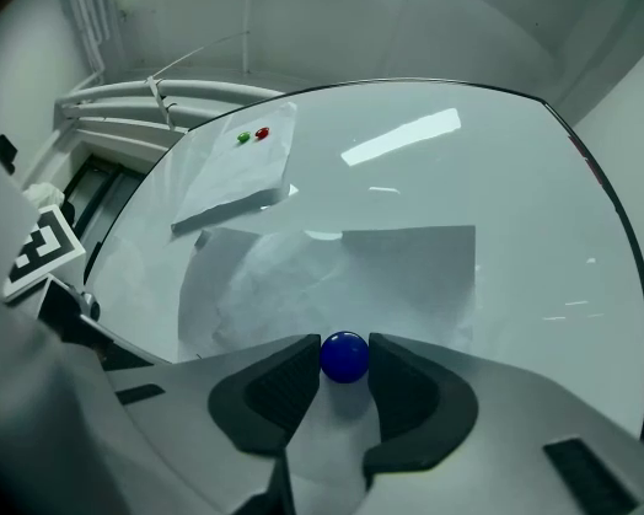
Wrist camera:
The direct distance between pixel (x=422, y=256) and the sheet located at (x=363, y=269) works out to 1.8 inches.
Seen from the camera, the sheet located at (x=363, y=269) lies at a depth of 4.9 inches.
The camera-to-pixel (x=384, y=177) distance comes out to 6.7 inches.
